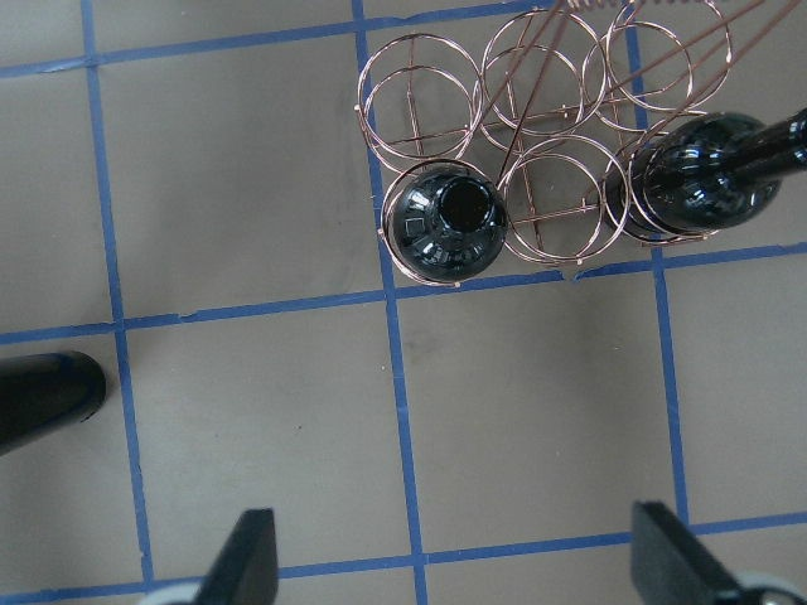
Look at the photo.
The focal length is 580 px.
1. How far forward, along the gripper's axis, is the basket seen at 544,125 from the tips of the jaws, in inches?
15
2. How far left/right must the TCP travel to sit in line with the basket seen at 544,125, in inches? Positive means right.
4
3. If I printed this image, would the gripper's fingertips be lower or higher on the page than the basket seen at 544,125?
lower
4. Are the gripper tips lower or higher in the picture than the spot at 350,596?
higher
